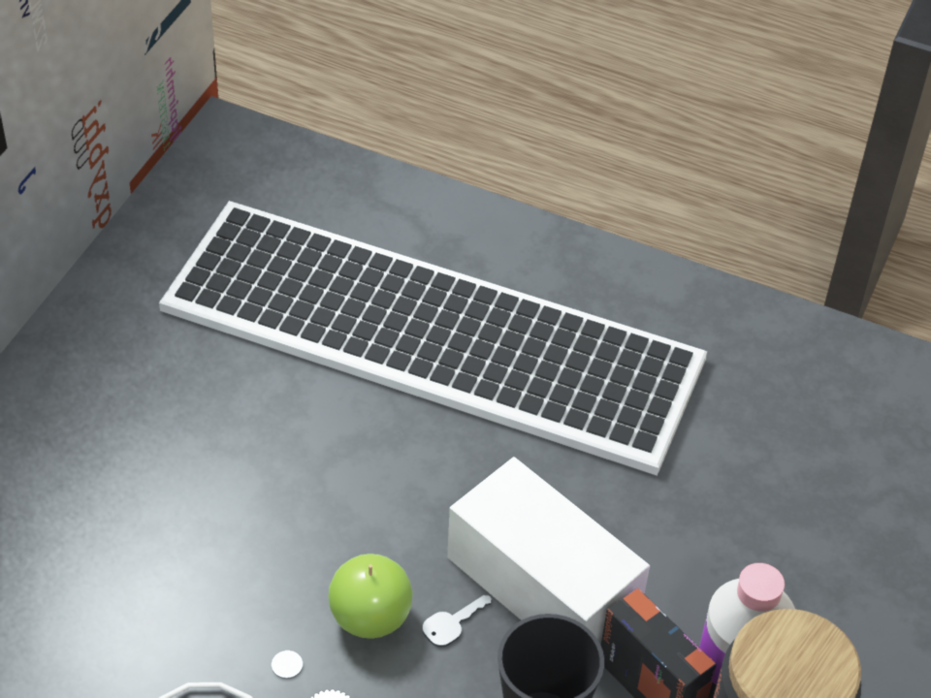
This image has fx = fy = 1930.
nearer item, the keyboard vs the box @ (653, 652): the box
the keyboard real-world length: 0.43 meters
